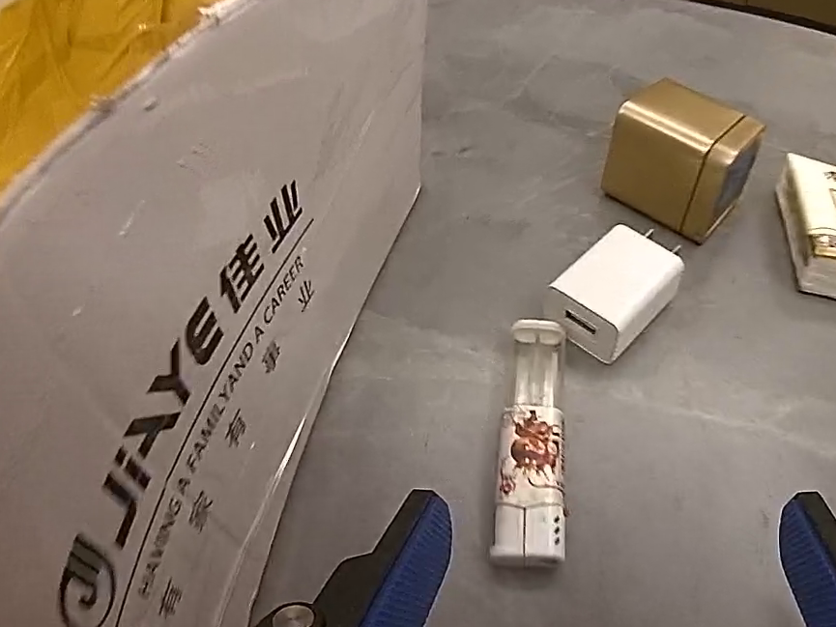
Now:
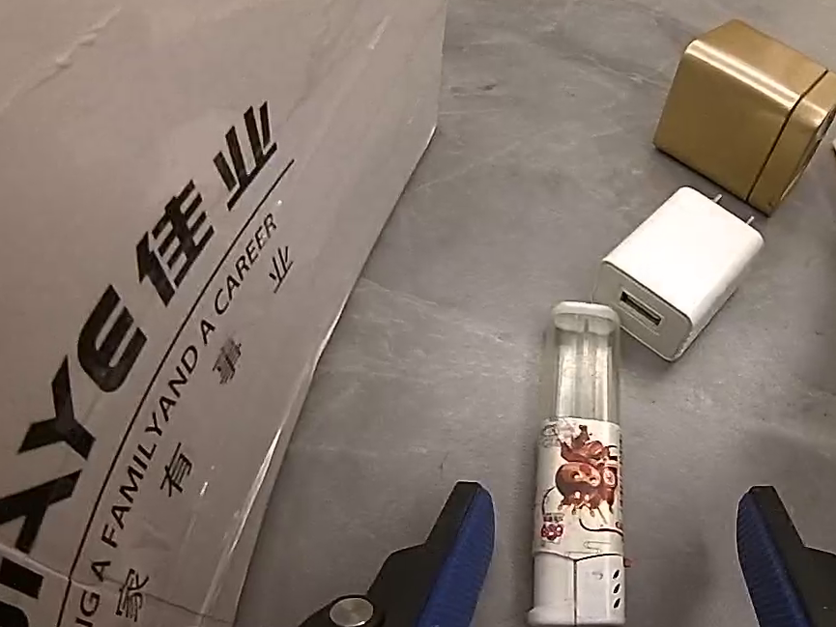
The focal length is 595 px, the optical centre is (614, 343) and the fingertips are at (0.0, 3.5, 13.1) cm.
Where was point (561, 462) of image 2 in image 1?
[515, 437]
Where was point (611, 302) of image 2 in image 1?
[558, 319]
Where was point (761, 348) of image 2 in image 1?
[686, 351]
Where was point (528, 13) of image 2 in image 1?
[499, 80]
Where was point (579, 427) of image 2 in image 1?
[529, 411]
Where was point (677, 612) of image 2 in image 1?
[610, 553]
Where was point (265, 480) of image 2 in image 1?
[293, 453]
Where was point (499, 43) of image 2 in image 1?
[473, 111]
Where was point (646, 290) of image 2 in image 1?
[584, 308]
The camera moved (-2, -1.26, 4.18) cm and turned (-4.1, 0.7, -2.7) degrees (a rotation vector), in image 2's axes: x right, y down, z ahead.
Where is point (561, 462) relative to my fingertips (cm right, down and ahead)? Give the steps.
Same point in image 1: (515, 437)
Lens distortion: small
Corrected for the turn = (515, 437) rotated by (4.1, -0.7, 2.7) degrees = (505, 389)
Shift in y = 389 - 462 = -73 px
Pixels from centre = 389 - 343 = 46 px
Depth = (focal length * move down - pixels from centre * move ahead) / shift = (595 * (-1.26) - 46 * 4.18) / (-73) = (-749.7 - 192.28) / (-73) = -941.98 / (-73) = 12.9 cm
Right of the camera = (x - centre x) * depth / focal length = (561 - 614) * 12.9 / 595 = -1.1 cm
Down from the camera = (y - centre y) * depth / focal length = (462 - 343) * 12.9 / 595 = 2.6 cm
From the fingertips = (right, down, depth) - fingertips = (-1.1, 2.6, 12.9) - (0.0, 3.5, 13.1) = (-1.1, -0.9, -0.2) cm
If I closed now, would that point be between the fingertips? yes
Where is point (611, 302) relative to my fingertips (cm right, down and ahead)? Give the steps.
Same point in image 1: (558, 319)
Lens distortion: small
Corrected for the turn = (558, 319) rotated by (4.1, -0.7, 2.7) degrees = (553, 273)
Shift in x = 553 - 611 = -58 px
Pixels from centre = 553 - 614 = -61 px
Depth = (focal length * move right - pixels from centre * move ahead) / shift = (595 * (-2) - (-61) * 4.18) / (-58) = (-1190 - (-254.98)) / (-58) = -935.02 / (-58) = 16.1 cm
Right of the camera = (x - centre x) * depth / focal length = (611 - 614) * 16.1 / 595 = -0.1 cm
Down from the camera = (y - centre y) * depth / focal length = (302 - 343) * 16.1 / 595 = -1.1 cm
From the fingertips = (right, down, depth) - fingertips = (-0.1, -1.1, 16.1) - (0.0, 3.5, 13.1) = (-0.1, -4.6, 3.0) cm
If I closed now, would that point be between the fingertips? no
